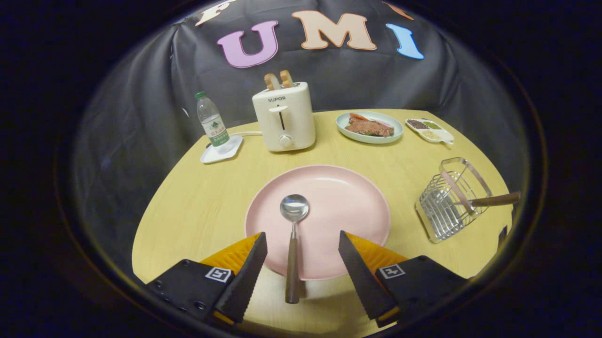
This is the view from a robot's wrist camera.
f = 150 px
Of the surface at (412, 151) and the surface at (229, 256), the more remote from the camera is the surface at (412, 151).
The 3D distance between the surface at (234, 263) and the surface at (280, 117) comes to 0.308 m.
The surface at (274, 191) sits 0.270 m from the camera.
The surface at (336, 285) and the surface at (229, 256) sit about 0.142 m from each other.
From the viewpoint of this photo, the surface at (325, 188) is 0.273 m away.
